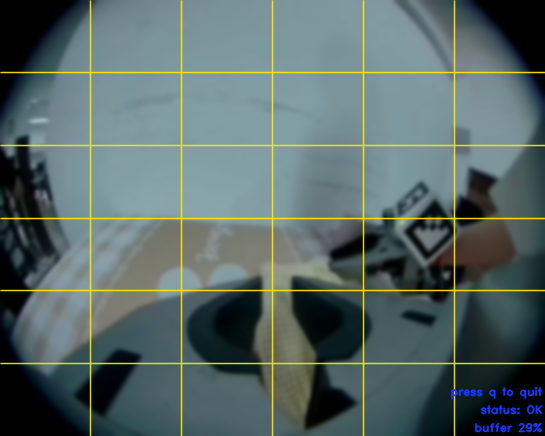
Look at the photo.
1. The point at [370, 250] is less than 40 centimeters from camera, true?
Yep
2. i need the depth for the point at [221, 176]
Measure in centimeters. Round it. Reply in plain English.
The range from the camera to the point at [221, 176] is 26 centimeters.
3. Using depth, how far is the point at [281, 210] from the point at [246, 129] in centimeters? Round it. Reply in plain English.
As the crow flies, the point at [281, 210] to the point at [246, 129] is 20 centimeters.
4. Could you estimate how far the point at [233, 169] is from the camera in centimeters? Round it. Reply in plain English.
Along the camera's viewing axis, the point at [233, 169] is 26 centimeters out.
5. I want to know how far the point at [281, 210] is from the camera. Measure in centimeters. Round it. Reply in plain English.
From the lens, the point at [281, 210] is about 33 centimeters away.
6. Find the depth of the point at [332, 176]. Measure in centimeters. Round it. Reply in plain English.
In camera coordinates, the point at [332, 176] has a depth of 32 centimeters.
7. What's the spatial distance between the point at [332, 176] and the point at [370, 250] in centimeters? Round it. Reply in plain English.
The straight-line distance between the point at [332, 176] and the point at [370, 250] is 22 centimeters.
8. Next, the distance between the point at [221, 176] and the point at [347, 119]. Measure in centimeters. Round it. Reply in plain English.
The direct distance between the point at [221, 176] and the point at [347, 119] works out to 34 centimeters.
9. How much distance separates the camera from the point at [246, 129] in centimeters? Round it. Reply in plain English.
The point at [246, 129] is at a depth of 23 centimeters.
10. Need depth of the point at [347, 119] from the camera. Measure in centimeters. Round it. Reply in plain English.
The point at [347, 119] lies at roughly 25 centimeters from the camera.
